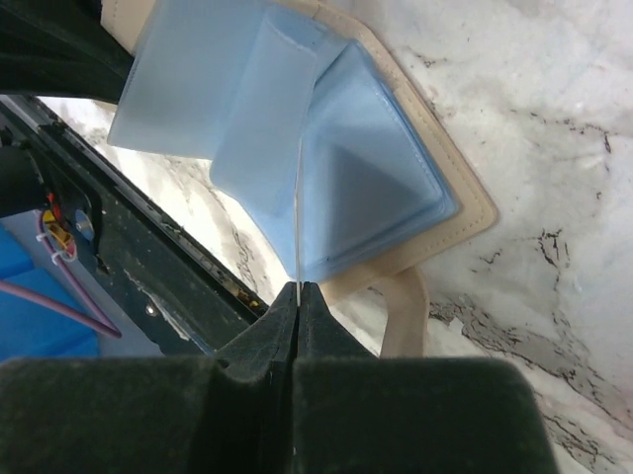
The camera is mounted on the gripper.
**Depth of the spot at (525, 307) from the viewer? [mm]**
That's 140mm.

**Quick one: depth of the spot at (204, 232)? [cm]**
Roughly 25.0cm from the viewpoint.

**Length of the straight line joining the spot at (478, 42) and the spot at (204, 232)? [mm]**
Straight line: 189mm.

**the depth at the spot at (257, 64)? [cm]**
It's 14.4cm away.

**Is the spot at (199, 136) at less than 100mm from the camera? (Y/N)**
N

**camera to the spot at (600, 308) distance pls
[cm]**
About 12.5cm from the camera.

